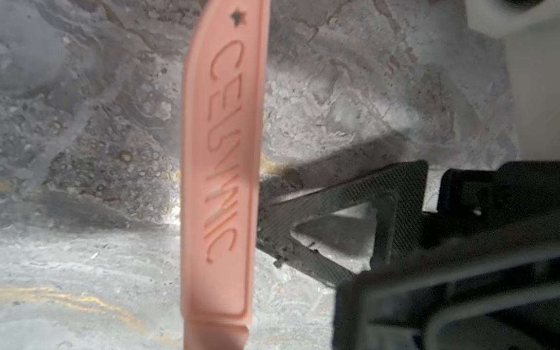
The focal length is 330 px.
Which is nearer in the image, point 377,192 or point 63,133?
point 63,133

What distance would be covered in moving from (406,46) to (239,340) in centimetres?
12.8

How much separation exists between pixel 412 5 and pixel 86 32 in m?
0.123

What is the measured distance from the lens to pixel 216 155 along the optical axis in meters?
0.080

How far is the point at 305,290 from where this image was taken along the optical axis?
17.8 centimetres

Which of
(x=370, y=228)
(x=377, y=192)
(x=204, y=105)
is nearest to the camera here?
(x=204, y=105)

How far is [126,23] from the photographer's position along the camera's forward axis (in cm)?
9.8

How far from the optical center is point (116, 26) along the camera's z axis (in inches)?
3.80

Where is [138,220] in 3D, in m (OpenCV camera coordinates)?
(-0.056, 0.017, 0.120)

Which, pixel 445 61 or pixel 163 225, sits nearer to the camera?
pixel 163 225

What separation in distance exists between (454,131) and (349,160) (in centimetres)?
6.1

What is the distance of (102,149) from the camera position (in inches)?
4.14

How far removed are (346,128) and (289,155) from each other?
1.10 inches

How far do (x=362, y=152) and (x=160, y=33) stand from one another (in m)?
0.101

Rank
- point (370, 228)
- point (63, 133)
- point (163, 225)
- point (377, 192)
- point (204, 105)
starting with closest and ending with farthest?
point (204, 105)
point (63, 133)
point (163, 225)
point (377, 192)
point (370, 228)

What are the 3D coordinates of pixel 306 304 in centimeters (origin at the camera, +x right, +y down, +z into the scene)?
(1.3, 6.7, 18.3)

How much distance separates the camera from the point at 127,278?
0.413ft

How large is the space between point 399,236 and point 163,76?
4.74 inches

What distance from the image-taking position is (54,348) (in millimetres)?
120

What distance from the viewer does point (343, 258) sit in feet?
0.598

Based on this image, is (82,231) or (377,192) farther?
(377,192)

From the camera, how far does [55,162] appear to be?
99 millimetres

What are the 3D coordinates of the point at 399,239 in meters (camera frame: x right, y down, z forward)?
(0.051, 0.028, 0.160)
